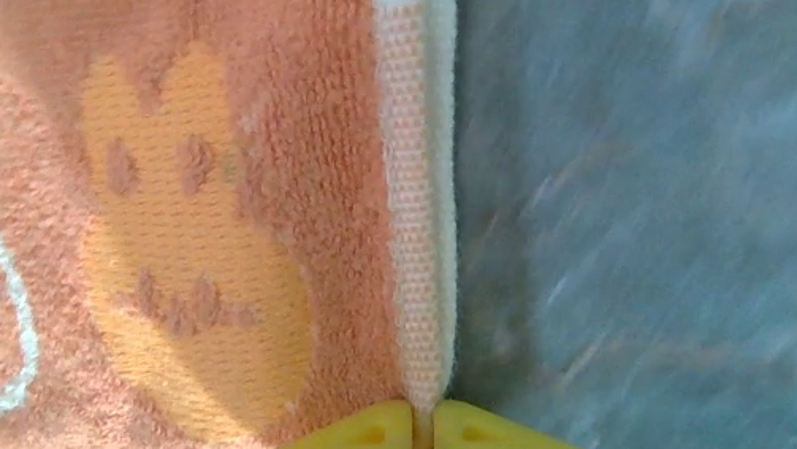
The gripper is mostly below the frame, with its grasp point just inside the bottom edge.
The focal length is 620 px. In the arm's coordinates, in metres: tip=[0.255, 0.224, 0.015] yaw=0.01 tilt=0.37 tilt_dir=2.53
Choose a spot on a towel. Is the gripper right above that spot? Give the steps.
Towel: at (181, 172)
Spot straight below the gripper: (427, 431)
Offset right in the image ≈ -0.036 m
Offset up in the image ≈ 0.038 m
Image right, in the arm's axes = (cos(yaw), sin(yaw)) = (cos(0.01), sin(0.01)) = (1.000, 0.010)
Image up, in the arm's axes = (-sin(yaw), cos(yaw)) = (-0.010, 1.000)
Move = offset right × image right + offset up × image up = -0.036 × (1.000, 0.010) + 0.038 × (-0.010, 1.000) = (-0.036, 0.038) m
New position = tip + move = (0.255, 0.224) + (-0.036, 0.038) = (0.219, 0.262) m
Distance to move = √((-0.036)² + 0.038²) = 0.052 m
Lined up (within 0.02 m)? 0.052 ≥ 0.02, so no
